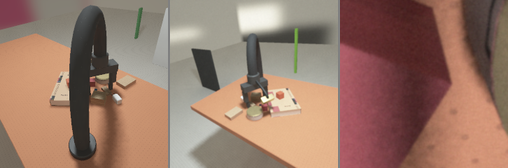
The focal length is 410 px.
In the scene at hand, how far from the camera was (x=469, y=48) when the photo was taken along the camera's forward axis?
102 millimetres

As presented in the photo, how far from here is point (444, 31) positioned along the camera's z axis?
0.099 metres

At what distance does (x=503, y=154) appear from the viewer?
0.124 metres

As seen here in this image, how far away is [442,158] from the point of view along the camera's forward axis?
0.404 feet

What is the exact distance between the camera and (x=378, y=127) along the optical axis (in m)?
0.074

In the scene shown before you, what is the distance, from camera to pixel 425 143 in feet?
0.392

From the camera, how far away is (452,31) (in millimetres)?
99
